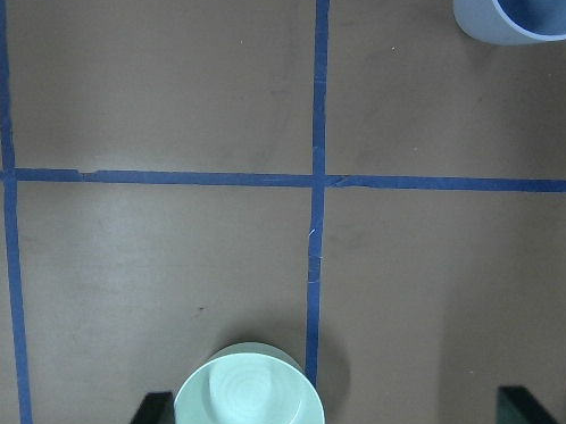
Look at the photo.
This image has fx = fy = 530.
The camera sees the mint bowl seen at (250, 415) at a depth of 460 mm.
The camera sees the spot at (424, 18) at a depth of 397 mm.
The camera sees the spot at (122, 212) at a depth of 429 mm.
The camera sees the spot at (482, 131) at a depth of 412 mm.
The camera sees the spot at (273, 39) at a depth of 401 mm.
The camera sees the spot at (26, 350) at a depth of 453 mm.
